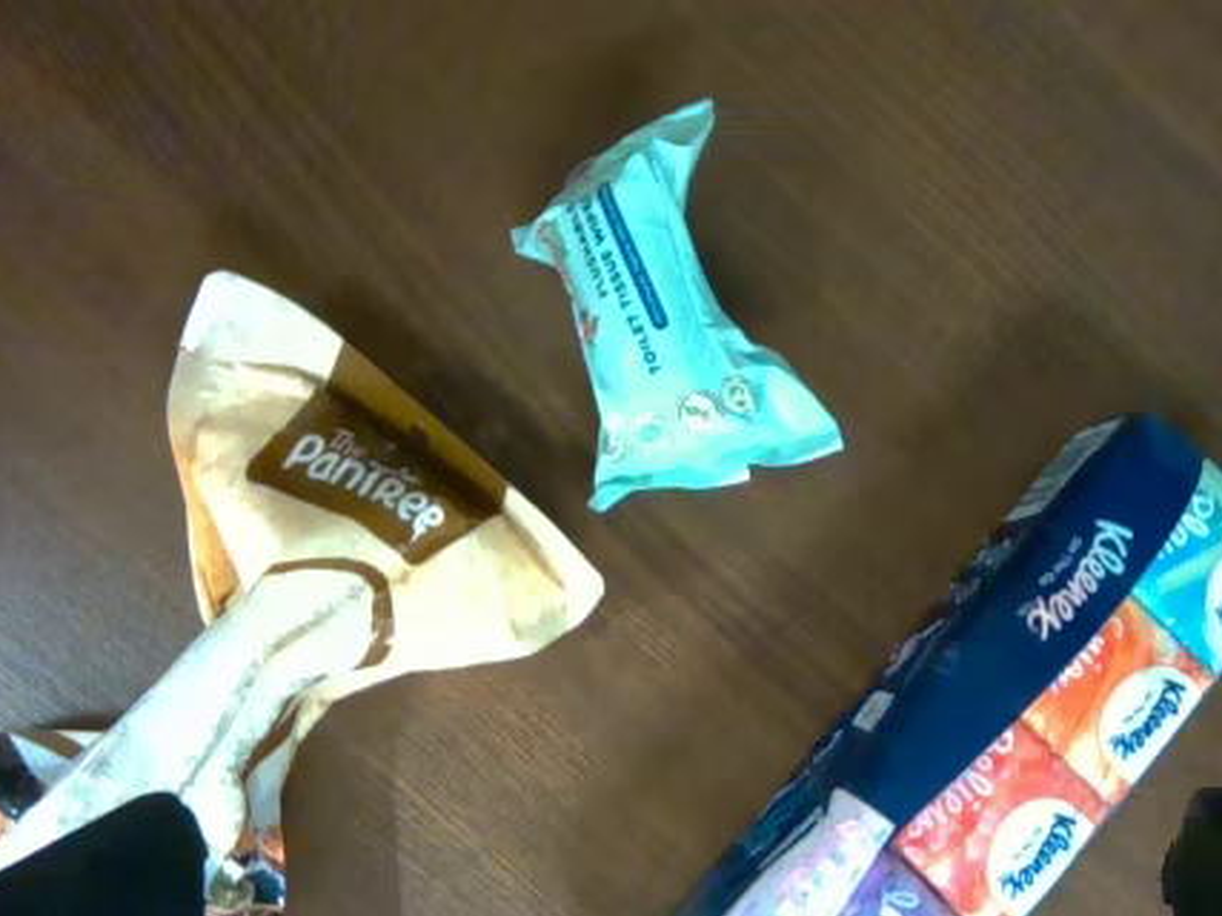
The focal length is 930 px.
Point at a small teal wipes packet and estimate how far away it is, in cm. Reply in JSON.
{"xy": [705, 402], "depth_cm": 28.2}
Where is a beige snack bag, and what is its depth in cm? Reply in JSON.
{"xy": [387, 571], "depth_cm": 27.1}
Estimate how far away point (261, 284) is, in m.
0.29
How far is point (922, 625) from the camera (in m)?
0.33
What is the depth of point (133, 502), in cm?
30.1
